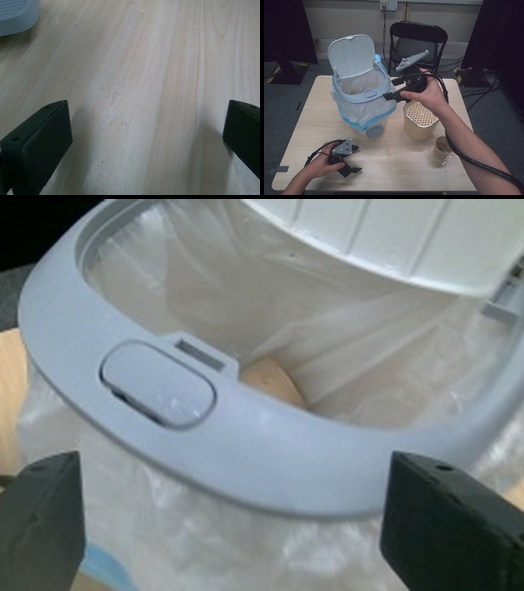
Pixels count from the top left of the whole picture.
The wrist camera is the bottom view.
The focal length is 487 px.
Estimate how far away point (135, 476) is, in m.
0.161
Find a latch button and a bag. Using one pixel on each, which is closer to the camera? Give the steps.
Latch button: pixel (157, 384), depth ≈ 15.6 cm
Bag: pixel (277, 311), depth ≈ 32.7 cm
Comparison: 15.6 < 32.7
Answer: latch button
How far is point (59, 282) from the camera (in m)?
0.187
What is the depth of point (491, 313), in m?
0.195
